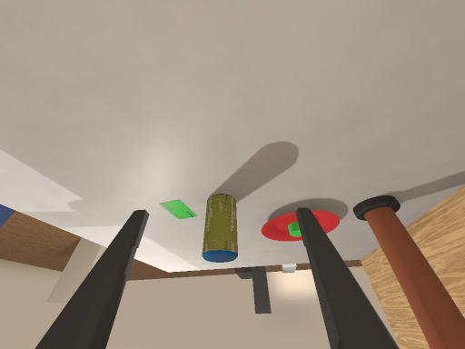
Measured only along the gripper's pointing direction, how far away from the fingertips is the plate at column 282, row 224?

around 14.3 centimeters

In this picture, the cylinder at column 294, row 229 is left of the gripper or right?

right

How far left or right should I steer the arm to line up with the card?

left 12.4 centimeters

Measure how far the can at column 221, row 229 is from the gripper's fingertips.

around 20.6 centimeters

